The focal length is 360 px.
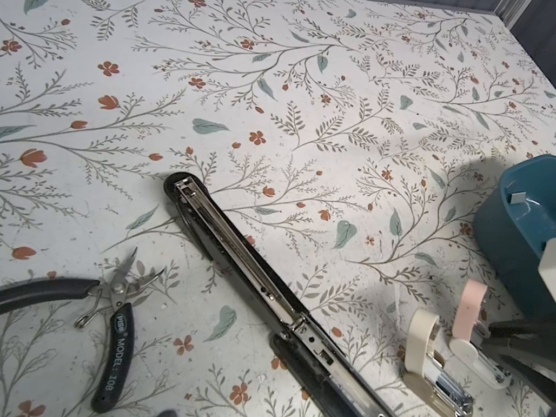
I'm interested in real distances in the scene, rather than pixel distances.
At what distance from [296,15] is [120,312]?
1.335ft

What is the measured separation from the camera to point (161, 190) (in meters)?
0.329

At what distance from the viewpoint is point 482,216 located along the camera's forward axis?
13.85 inches

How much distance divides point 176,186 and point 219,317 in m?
0.098

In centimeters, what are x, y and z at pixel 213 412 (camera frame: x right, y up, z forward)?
(-3.9, -12.5, 25.1)

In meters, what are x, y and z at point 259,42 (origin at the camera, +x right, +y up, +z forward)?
(-0.017, 0.184, 0.456)

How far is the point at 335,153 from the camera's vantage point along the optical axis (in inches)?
15.41

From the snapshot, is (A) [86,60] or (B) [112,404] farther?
(A) [86,60]

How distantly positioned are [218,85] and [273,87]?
58mm

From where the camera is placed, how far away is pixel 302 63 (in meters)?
0.455

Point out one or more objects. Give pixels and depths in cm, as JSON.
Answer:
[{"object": "long black stapler", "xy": [290, 335], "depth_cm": 25.8}, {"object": "teal tub", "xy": [507, 262], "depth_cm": 32.8}]

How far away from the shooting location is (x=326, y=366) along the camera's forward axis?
0.818 ft

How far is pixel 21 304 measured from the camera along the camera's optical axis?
26.4 cm

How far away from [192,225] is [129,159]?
8.7 cm

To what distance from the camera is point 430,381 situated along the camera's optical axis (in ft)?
0.863

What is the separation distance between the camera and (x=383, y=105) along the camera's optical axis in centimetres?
45.2

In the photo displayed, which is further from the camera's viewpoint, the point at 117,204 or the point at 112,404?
the point at 117,204

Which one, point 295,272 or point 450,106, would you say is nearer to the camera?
point 295,272
